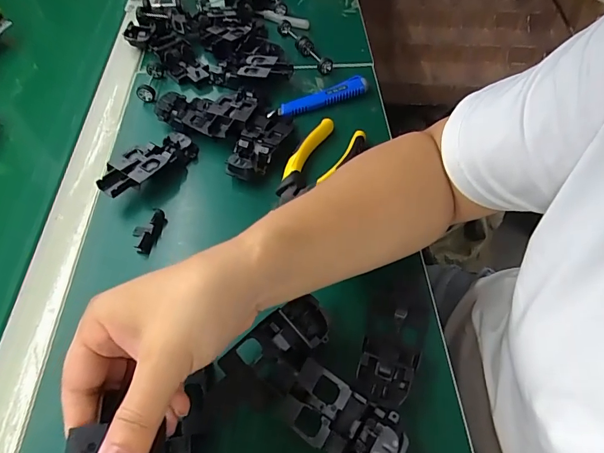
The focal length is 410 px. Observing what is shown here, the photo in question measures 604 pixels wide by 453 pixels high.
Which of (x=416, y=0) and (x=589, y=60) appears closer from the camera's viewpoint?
(x=589, y=60)

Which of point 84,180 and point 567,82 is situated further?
point 84,180

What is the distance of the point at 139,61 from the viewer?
50.6cm

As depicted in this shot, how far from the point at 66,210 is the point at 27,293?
83mm

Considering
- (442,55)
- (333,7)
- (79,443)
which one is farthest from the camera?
(442,55)

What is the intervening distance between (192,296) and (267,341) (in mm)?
116

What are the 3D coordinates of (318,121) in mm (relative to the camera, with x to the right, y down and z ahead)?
(19, -117, 448)

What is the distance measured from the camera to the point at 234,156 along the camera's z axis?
39.9 centimetres

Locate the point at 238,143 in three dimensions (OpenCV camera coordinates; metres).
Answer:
(-0.064, -0.084, 0.412)

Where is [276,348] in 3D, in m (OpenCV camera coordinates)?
(-0.019, 0.090, 0.306)

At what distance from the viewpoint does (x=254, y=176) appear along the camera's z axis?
15.65 inches

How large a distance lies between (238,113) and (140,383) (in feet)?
0.978

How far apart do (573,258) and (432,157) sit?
0.398ft

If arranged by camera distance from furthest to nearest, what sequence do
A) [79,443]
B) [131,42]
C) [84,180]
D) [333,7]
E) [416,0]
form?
1. [416,0]
2. [333,7]
3. [131,42]
4. [84,180]
5. [79,443]

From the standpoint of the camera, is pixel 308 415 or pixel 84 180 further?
pixel 84 180

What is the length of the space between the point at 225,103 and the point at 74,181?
0.167m

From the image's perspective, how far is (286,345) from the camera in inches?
11.99

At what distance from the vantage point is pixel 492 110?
10.96 inches

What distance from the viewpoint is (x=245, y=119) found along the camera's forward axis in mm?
423

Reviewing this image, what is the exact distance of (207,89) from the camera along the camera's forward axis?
49.6 centimetres

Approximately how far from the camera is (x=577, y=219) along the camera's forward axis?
228 mm

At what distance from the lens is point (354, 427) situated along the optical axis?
0.889ft

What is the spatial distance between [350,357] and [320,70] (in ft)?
1.149
